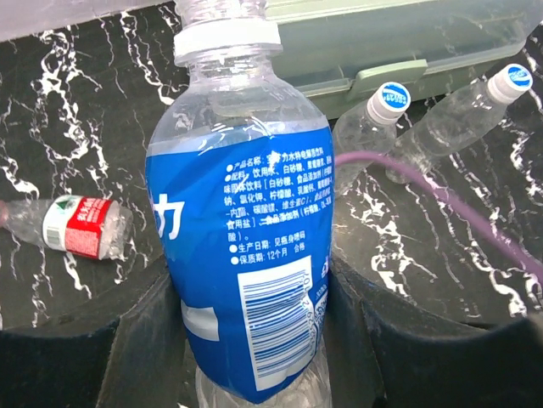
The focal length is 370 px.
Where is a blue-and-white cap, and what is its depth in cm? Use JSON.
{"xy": [388, 104], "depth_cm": 31.2}
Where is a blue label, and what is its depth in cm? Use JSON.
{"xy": [243, 195], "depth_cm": 9.0}
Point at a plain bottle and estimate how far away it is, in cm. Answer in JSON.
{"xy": [456, 123], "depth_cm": 39.4}
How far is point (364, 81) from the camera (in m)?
0.417
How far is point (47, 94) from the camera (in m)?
0.510
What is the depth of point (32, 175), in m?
0.476
